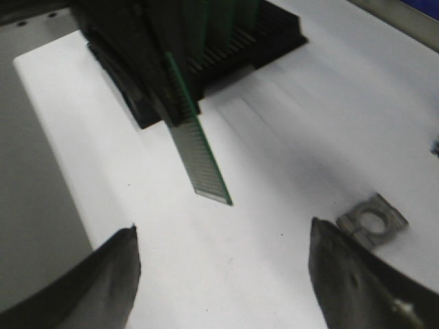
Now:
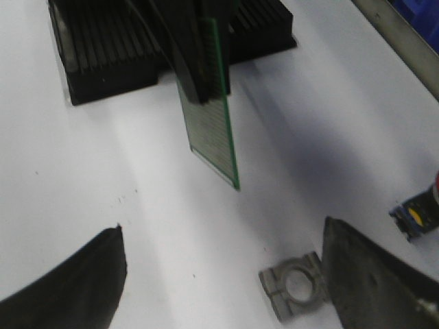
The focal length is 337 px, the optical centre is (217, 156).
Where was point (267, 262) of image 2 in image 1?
[341, 210]
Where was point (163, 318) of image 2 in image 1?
[269, 272]
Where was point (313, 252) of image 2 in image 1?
[377, 194]
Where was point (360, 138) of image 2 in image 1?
[386, 99]
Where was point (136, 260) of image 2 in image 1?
[231, 233]
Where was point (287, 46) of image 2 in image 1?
[300, 43]
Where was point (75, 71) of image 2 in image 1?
[140, 100]
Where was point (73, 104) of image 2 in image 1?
[141, 127]
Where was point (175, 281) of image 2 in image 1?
[268, 242]
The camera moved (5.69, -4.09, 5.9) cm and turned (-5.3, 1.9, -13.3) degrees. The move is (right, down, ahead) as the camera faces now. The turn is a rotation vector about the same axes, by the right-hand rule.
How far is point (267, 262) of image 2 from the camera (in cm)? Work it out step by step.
Same point in image 1: (341, 210)
Lens distortion: small
Without the rotation = (341, 210) rotated by (5.3, -1.9, 13.3) degrees = (315, 203)
Shift in y = 203 - 262 = -59 px
Pixels from centre = 203 - 156 = 47 px
Depth = (focal length × move down - pixels from centre × move ahead) / shift = (337 × (-4.09) - 47 × 5.9) / (-59) = (-1378.33 - 277.3) / (-59) = -1655.63 / (-59) = 28.1 cm
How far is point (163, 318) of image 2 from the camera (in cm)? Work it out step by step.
Same point in image 1: (269, 272)
Lens distortion: small
Without the rotation = (269, 272) rotated by (5.3, -1.9, 13.3) degrees = (233, 245)
Shift in y = 245 - 318 = -73 px
Pixels from centre = 245 - 156 = 89 px
Depth = (focal length × move down - pixels from centre × move ahead) / shift = (337 × (-4.09) - 89 × 5.9) / (-73) = (-1378.33 - 525.1) / (-73) = -1903.43 / (-73) = 26.1 cm
